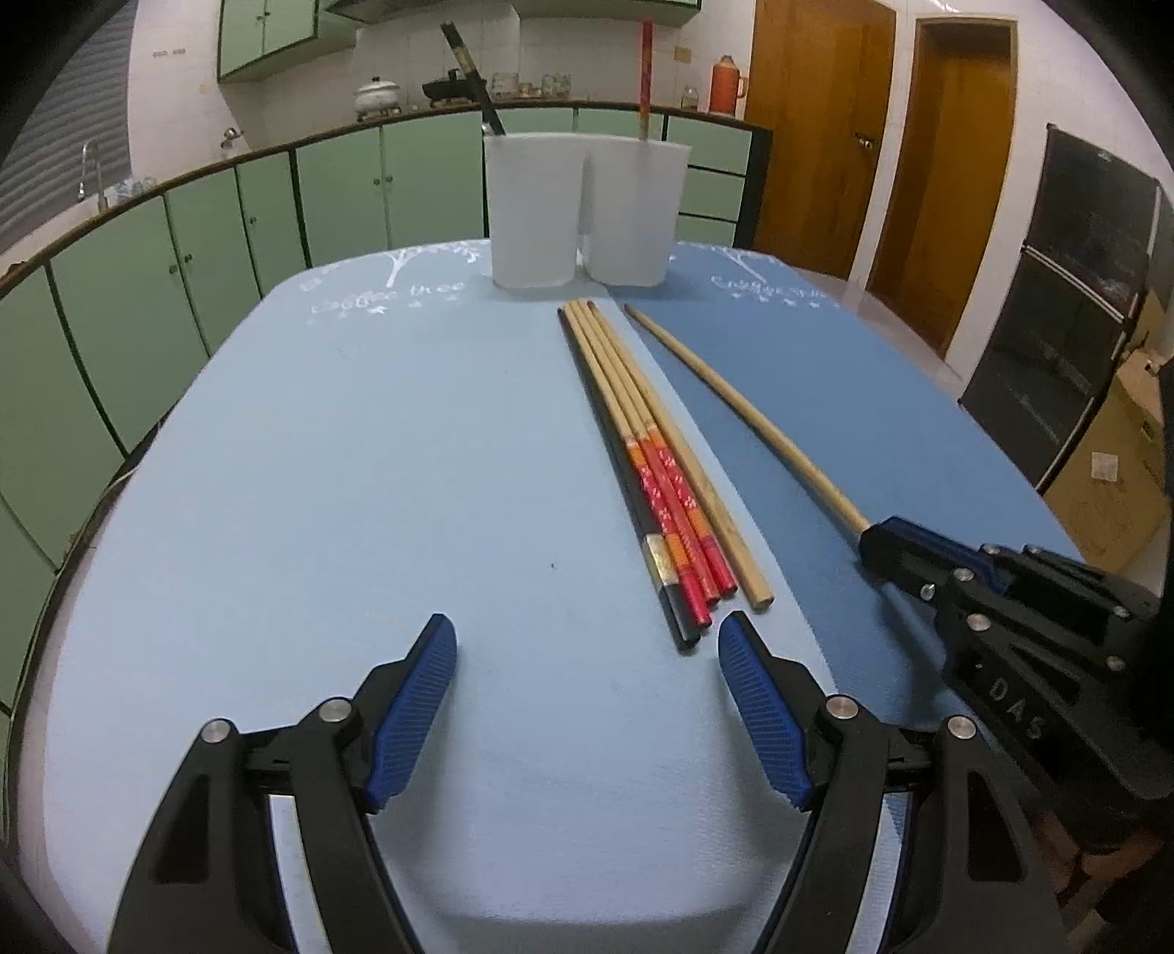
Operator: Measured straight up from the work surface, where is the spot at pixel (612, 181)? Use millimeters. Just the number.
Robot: 87
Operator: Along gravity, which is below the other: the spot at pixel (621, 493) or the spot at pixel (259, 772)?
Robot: spot at pixel (621, 493)
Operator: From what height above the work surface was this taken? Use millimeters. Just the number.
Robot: 124
